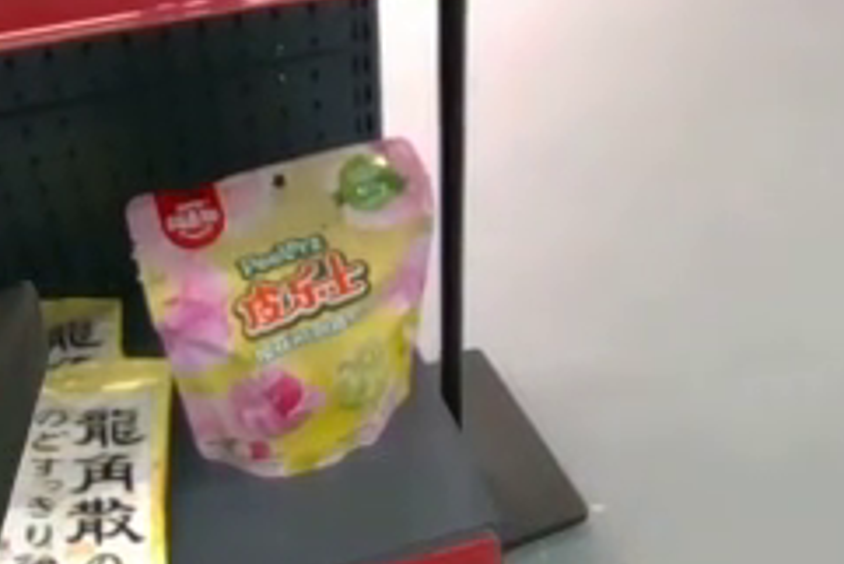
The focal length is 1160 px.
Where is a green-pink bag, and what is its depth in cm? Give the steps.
Pixel: (292, 313)
Opposite edges: (161, 348), (427, 283)
Size in pixels = √((427 − 161)² + (348 − 283)²) = 274 px
Actual size ≈ 16.5 cm
Depth = focal length × actual size ÷ size in pixels = 1160 × 16.5 ÷ 274 = 69.9 cm
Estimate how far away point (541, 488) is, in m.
1.368
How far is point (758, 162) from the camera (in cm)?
184.5
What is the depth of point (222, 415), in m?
0.713
